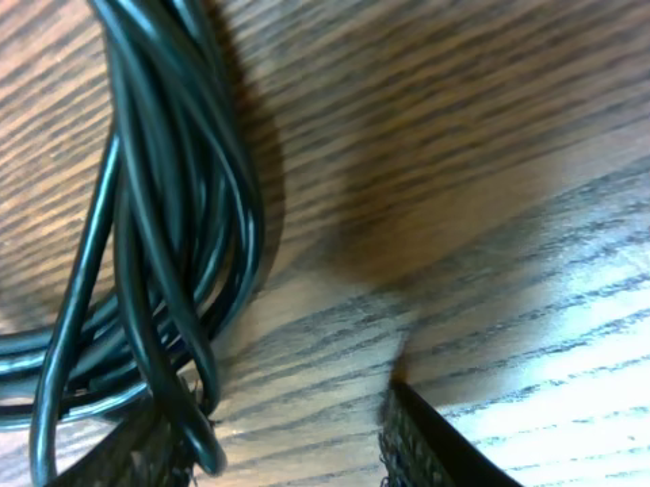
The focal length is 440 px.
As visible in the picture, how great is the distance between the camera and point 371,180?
0.251 ft

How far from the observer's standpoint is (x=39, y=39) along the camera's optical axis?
7.6cm

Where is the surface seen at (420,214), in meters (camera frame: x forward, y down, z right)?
(0.078, -0.005, 0.016)

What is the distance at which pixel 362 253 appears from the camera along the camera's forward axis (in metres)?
0.083

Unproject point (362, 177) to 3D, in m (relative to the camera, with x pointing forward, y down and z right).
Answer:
(0.077, -0.011, 0.006)

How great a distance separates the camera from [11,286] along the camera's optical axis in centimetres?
10.7

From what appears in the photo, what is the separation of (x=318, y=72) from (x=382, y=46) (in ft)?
0.035

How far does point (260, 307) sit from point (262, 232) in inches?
0.81

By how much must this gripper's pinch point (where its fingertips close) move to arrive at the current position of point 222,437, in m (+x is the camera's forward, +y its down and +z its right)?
(0.022, 0.018, -0.021)

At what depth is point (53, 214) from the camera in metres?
0.094

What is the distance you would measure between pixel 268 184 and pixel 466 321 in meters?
0.046

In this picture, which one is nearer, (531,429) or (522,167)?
(522,167)

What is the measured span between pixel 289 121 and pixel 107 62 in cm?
3.2

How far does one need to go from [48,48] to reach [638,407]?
12.9 cm

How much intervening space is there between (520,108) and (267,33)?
0.041 m

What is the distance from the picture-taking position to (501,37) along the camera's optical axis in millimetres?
63

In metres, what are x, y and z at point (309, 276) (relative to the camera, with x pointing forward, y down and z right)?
(0.088, 0.007, -0.003)

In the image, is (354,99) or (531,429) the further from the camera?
(531,429)

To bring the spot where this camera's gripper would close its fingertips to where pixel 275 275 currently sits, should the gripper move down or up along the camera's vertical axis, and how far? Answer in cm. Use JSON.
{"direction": "up", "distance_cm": 2.8}

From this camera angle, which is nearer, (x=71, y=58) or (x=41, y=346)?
(x=71, y=58)

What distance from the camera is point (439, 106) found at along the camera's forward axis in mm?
69

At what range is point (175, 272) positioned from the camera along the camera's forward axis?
77 millimetres

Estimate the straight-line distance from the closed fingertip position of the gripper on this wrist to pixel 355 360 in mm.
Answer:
15

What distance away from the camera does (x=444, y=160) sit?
73mm

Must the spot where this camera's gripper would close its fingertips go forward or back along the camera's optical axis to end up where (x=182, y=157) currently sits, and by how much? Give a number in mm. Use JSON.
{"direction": "back", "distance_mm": 21}
